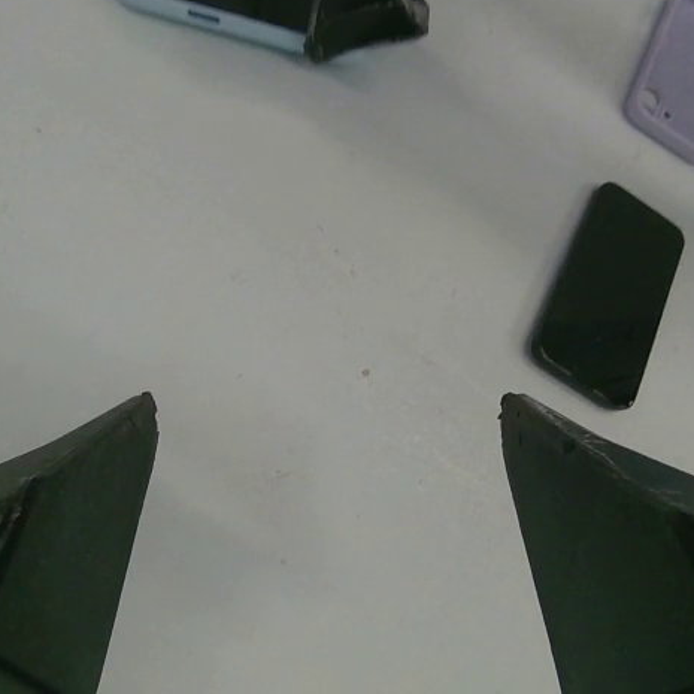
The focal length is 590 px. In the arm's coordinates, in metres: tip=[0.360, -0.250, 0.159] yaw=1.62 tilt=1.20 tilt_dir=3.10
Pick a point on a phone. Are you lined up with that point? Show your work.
Phone: pixel (599, 324)
Spot straight below the gripper: (264, 466)
Error right in the picture ≈ 0.200 m
Error up in the picture ≈ 0.086 m
Picture right, in the arm's axes = (cos(yaw), sin(yaw)) = (cos(1.62), sin(1.62)) = (-0.049, 0.999)
Picture up, in the arm's axes = (-sin(yaw), cos(yaw)) = (-0.999, -0.049)
Move = error right * picture right + error up * picture up = 0.200 * (-0.049, 0.999) + 0.086 * (-0.999, -0.049) = (-0.096, 0.196) m
Goal = tip + move = (0.360, -0.250) + (-0.096, 0.196) = (0.264, -0.054) m
Length of the move = sqrt((-0.096)^2 + 0.196^2) = 0.218 m
Lined up (within 0.02 m)? 0.218 >= 0.02, so no
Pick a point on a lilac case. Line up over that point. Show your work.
Lilac case: pixel (681, 97)
Spot straight below the gripper: (264, 466)
Error right in the picture ≈ 0.304 m
Error up in the picture ≈ 0.273 m
Picture right, in the arm's axes = (cos(yaw), sin(yaw)) = (cos(1.62), sin(1.62)) = (-0.049, 0.999)
Picture up, in the arm's axes = (-sin(yaw), cos(yaw)) = (-0.999, -0.049)
Move = error right * picture right + error up * picture up = 0.304 * (-0.049, 0.999) + 0.273 * (-0.999, -0.049) = (-0.288, 0.290) m
Goal = tip + move = (0.360, -0.250) + (-0.288, 0.290) = (0.072, 0.040) m
Length of the move = sqrt((-0.288)^2 + 0.290^2) = 0.409 m
Lined up before the move (within 0.02 m)? 0.409 >= 0.02, so no
